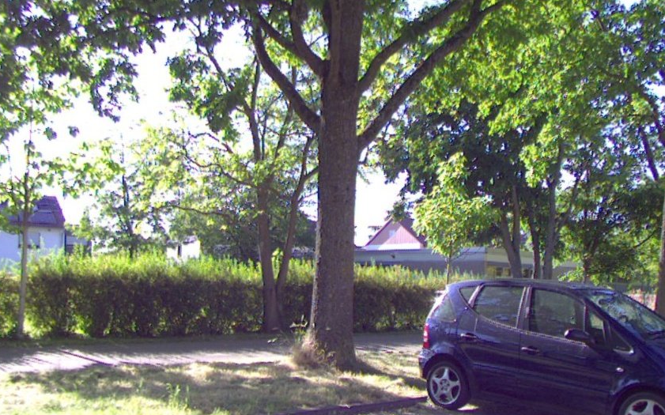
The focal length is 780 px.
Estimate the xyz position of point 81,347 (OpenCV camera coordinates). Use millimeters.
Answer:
(-4998, 2664, 15066)

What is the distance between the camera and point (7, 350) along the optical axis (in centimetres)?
1405

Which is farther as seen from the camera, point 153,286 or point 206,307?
point 206,307

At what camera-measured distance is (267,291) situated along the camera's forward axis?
816 inches

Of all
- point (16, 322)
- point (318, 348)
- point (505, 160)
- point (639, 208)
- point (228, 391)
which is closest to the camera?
point (228, 391)

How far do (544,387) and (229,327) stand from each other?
495 inches

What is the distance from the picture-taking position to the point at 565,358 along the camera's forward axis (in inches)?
335

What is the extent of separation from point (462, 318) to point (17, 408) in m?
5.14

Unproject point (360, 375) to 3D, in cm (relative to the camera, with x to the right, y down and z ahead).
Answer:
(38, 226, 1085)

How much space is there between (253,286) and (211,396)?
11839 millimetres

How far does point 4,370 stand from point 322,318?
498 cm

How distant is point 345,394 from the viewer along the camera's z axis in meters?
9.38

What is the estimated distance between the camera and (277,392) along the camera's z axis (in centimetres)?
944

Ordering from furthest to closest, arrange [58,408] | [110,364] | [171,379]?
[110,364] > [171,379] > [58,408]

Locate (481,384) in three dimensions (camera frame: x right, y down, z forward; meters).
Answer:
(1.74, 2.00, 9.26)

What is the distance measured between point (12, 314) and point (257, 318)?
673cm

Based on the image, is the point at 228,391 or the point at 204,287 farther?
the point at 204,287

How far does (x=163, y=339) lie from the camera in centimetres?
1734

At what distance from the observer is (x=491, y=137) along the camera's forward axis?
99.6 ft

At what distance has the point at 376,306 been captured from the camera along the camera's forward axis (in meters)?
23.5

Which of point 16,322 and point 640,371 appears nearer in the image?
point 640,371

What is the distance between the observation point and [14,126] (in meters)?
16.3

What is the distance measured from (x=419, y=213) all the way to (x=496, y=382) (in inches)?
670
